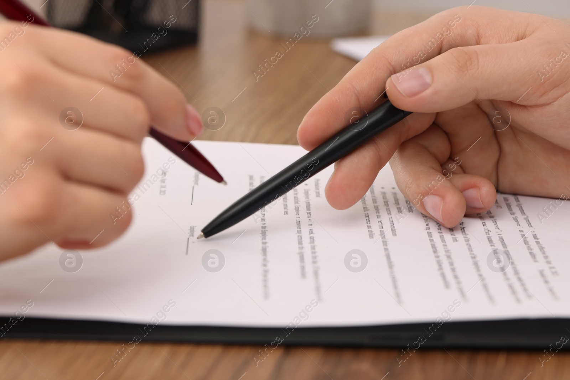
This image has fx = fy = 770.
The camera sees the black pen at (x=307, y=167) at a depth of 0.298 m.
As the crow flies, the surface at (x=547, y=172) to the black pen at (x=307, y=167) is 0.109 m.
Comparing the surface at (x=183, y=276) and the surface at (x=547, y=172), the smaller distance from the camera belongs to the surface at (x=183, y=276).
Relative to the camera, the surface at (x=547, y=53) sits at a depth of 0.300 m.
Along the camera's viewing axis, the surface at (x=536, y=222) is 0.300 m out.
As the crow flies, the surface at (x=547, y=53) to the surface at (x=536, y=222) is 0.066 m.
